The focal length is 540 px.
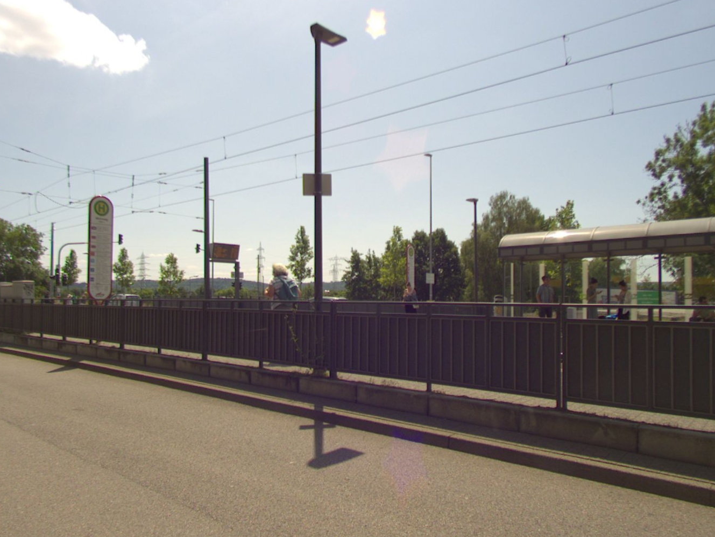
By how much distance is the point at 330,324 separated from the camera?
6803mm

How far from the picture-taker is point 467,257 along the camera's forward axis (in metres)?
65.1

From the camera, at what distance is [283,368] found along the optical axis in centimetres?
726

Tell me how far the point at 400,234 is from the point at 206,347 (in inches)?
1465

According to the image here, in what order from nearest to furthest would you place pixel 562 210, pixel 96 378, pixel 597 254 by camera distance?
1. pixel 96 378
2. pixel 597 254
3. pixel 562 210

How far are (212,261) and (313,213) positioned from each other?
69.1 ft

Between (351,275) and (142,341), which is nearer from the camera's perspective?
(142,341)

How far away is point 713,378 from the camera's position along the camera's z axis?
4.16 metres

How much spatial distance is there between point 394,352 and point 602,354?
219 cm

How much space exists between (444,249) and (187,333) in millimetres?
67293

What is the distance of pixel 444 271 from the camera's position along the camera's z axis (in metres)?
73.2

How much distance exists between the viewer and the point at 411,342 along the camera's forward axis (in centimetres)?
595

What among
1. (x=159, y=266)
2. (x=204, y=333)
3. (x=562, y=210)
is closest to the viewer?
(x=204, y=333)

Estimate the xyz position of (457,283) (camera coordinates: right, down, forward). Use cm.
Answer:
(1308, 189, 7080)

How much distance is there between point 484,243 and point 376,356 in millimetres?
60410

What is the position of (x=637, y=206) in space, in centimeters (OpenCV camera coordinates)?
(2272, -487, 4456)

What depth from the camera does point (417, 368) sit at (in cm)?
588

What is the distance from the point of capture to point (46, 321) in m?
12.9

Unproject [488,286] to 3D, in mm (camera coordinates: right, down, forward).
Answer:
(15647, 2113, 64775)

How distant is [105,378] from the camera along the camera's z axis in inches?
363

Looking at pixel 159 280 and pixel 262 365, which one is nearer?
pixel 262 365

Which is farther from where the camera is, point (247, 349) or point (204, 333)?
point (204, 333)

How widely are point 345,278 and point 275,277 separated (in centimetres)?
7033
